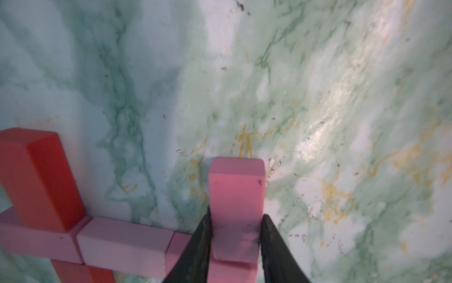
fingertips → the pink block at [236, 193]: 1 inch
